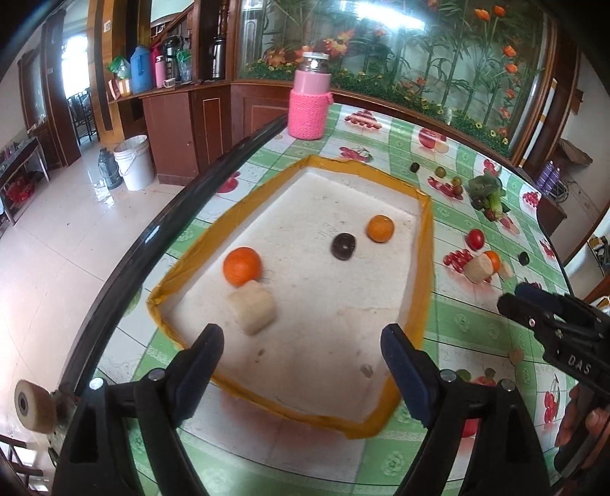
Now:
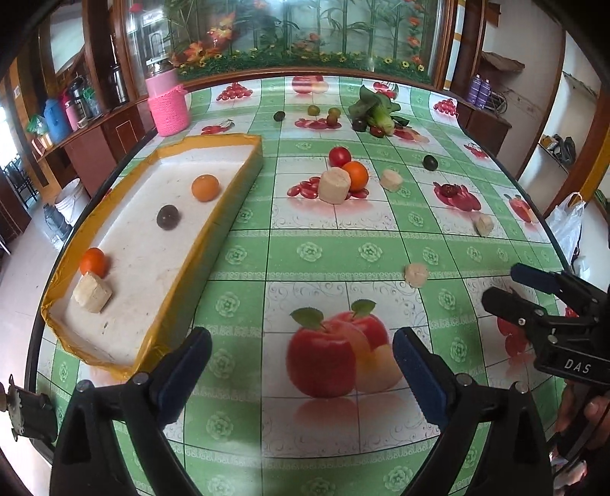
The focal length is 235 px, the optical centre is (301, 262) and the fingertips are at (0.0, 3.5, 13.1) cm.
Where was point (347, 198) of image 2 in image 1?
[482, 281]
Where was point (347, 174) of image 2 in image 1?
[490, 262]
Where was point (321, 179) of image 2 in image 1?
[470, 258]
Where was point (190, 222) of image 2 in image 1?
[365, 259]
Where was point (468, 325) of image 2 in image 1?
[532, 396]
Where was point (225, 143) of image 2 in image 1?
[392, 186]
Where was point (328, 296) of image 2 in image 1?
[473, 362]
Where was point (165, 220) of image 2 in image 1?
[344, 250]
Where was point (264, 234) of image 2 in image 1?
[432, 297]
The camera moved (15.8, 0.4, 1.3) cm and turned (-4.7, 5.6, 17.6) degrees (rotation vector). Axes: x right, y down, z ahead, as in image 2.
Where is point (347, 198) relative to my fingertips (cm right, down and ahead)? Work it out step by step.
Match in image 1: (482, 281)
Lens distortion: too large to triangulate
Estimated depth ≈ 25.6 cm
Right of the camera ≈ 5.3 cm
Down from the camera ≈ -7.3 cm
From the fingertips = (right, down, depth) − fingertips = (5.3, -7.3, 25.6) − (0.0, 3.5, 13.1) = (5.3, -10.8, 12.5) cm
If I closed now, would that point be between the fingertips? no
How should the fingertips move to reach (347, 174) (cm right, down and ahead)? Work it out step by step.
Match in image 1: (490, 262)
Lens distortion: too large to triangulate
Estimated depth ≈ 23.4 cm
Right of the camera ≈ 4.9 cm
Down from the camera ≈ -9.4 cm
From the fingertips = (right, down, depth) − fingertips = (4.9, -9.4, 23.4) − (0.0, 3.5, 13.1) = (4.9, -12.9, 10.3) cm
If I closed now, would that point be between the fingertips? no
